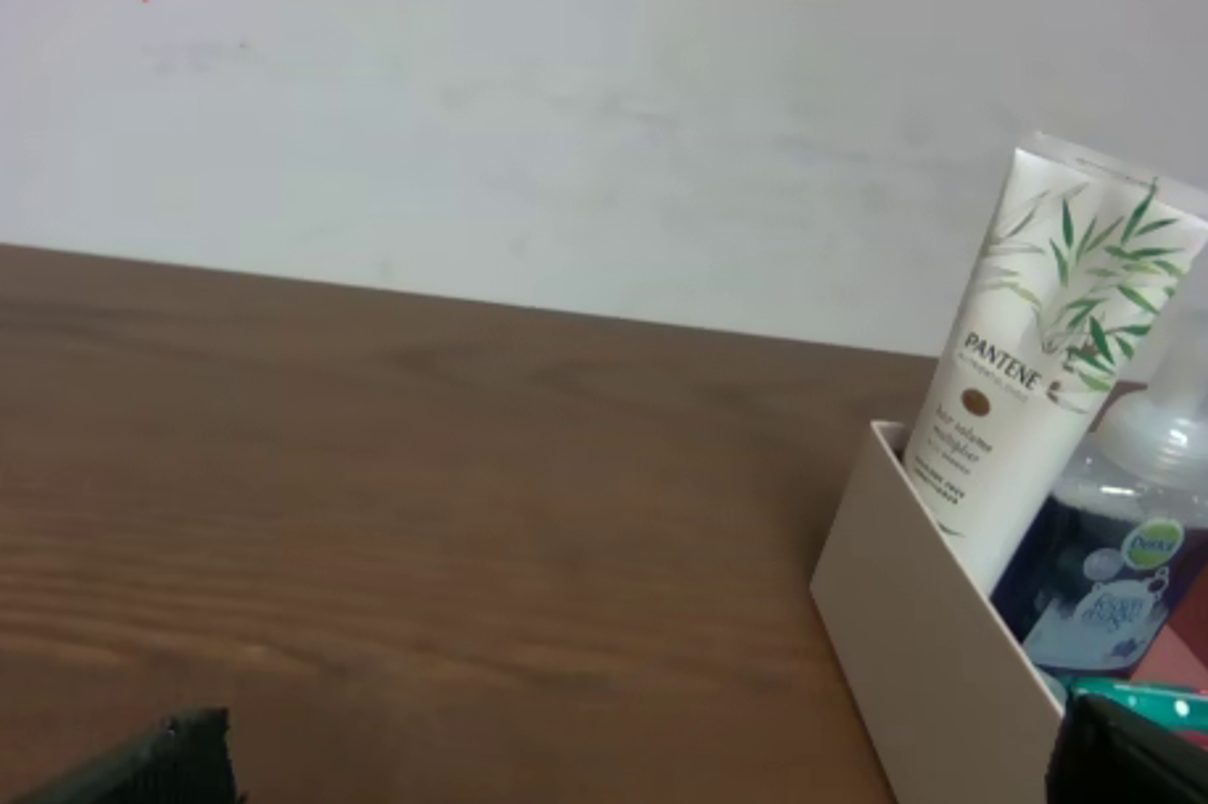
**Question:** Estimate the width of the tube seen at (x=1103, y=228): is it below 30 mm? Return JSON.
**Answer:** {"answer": false}

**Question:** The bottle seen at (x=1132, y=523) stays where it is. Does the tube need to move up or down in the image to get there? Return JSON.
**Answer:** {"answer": "down"}

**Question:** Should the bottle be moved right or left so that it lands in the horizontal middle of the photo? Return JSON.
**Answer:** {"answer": "left"}

